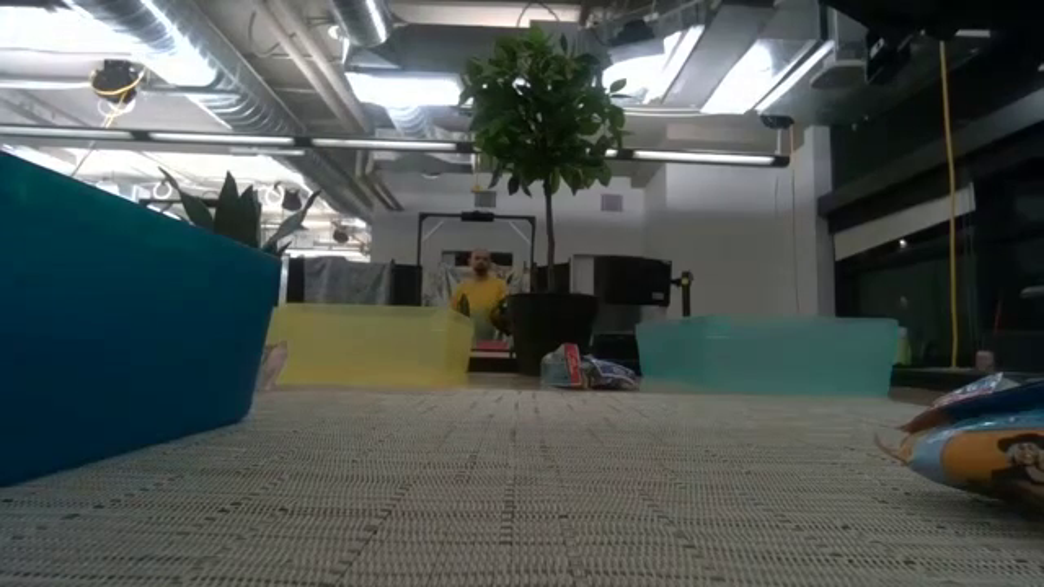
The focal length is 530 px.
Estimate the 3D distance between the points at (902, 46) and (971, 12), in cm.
7.2
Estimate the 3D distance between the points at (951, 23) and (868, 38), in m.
0.095
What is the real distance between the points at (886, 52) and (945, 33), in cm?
6.9
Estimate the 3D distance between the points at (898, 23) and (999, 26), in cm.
7.4
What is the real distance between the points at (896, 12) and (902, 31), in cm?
1.6
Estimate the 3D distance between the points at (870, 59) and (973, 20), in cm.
9.3
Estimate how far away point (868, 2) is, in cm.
40.7
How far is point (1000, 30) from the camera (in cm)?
41.1
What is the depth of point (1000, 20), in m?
0.398
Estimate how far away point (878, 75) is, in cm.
47.6
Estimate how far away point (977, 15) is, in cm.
39.6
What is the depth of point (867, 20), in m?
0.423
